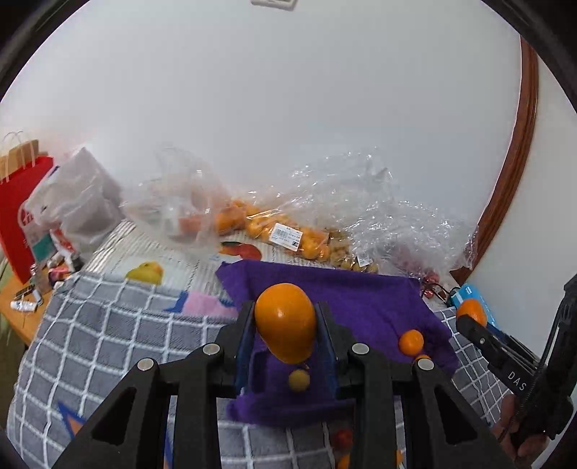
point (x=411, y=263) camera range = 41.1 centimetres
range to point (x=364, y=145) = 40.7 centimetres
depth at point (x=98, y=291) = 20.8 centimetres
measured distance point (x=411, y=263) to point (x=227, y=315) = 37.2 centimetres
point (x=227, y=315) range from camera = 26.2 centimetres
